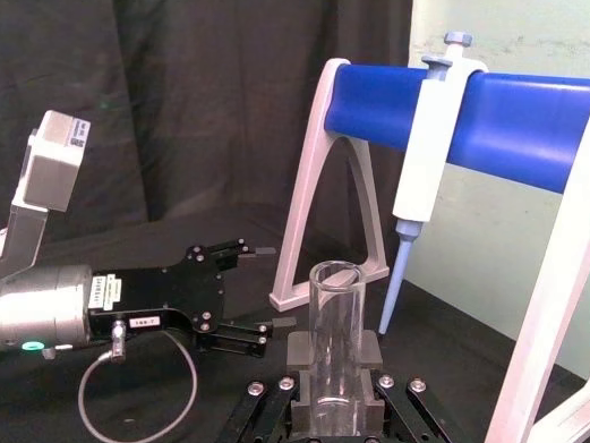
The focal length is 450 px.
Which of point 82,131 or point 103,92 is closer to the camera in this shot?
point 82,131

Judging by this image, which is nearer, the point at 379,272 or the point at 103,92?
the point at 379,272

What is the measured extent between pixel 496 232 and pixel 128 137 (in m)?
0.652

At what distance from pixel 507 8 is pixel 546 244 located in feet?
1.257

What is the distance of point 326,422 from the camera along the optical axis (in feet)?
0.475

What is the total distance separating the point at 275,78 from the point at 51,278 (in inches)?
22.36

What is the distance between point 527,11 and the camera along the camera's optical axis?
664 millimetres

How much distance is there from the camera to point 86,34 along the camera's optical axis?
2.022ft

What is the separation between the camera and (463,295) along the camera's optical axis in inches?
35.40

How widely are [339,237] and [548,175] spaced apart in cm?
68.7

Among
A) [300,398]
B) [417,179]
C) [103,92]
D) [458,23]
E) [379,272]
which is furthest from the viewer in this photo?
[458,23]

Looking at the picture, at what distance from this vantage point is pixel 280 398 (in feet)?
0.446

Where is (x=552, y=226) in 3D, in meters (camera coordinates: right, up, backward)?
(0.411, -0.007, -0.707)

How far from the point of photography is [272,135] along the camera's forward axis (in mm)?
825

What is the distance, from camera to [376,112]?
1.325ft

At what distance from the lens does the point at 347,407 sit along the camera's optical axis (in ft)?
0.475

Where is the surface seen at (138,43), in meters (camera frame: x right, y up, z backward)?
(-0.236, 0.269, -0.662)

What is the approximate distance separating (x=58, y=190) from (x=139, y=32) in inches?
19.85

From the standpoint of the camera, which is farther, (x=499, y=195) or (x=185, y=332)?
(x=499, y=195)

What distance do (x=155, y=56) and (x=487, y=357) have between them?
61.4 centimetres

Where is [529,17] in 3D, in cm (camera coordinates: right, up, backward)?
(35.9, 31.3, -66.2)

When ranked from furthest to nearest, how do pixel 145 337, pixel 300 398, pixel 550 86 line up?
pixel 145 337 → pixel 550 86 → pixel 300 398

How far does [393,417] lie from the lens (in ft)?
0.447
